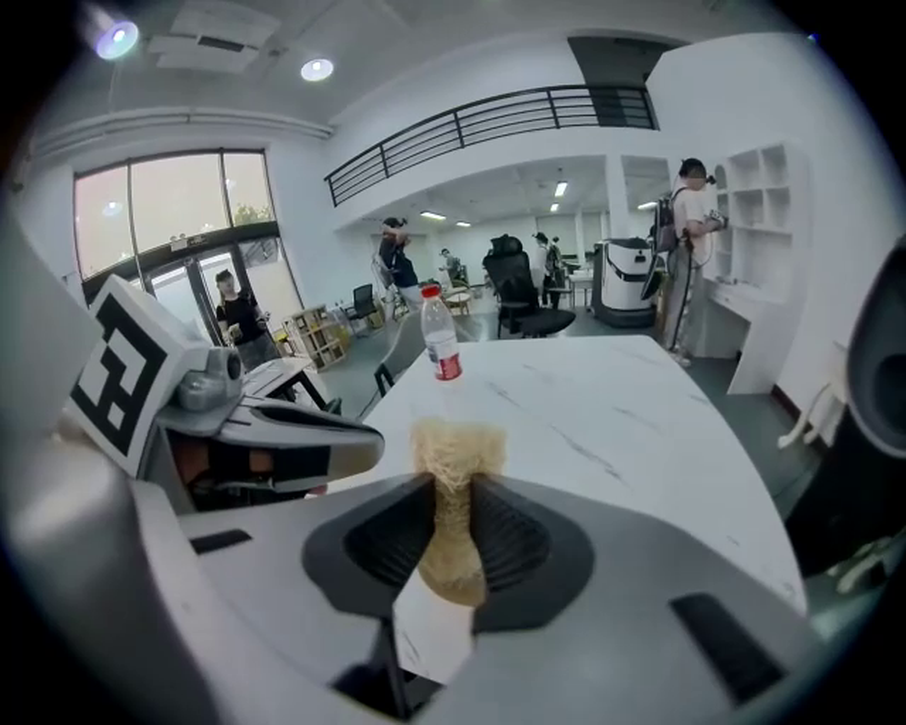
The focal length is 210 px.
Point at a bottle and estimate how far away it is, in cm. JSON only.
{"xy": [439, 329], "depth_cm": 39.9}
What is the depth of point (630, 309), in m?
2.039
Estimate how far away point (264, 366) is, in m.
1.020
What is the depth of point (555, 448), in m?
0.287
